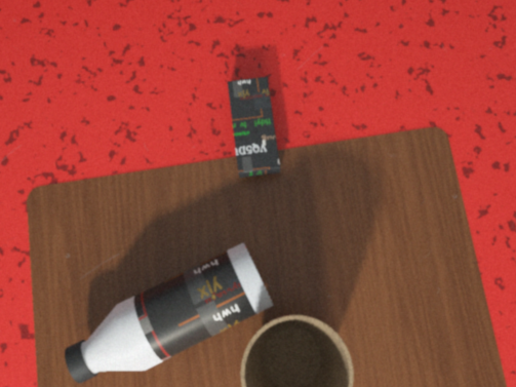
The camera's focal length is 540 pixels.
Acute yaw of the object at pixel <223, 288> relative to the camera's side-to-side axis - 26°
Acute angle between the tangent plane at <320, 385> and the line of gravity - 13°
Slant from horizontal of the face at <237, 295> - 17°
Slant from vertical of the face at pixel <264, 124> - 90°
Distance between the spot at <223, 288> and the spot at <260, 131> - 6 in
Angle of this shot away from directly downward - 10°
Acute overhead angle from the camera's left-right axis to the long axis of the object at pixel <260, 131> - 83°
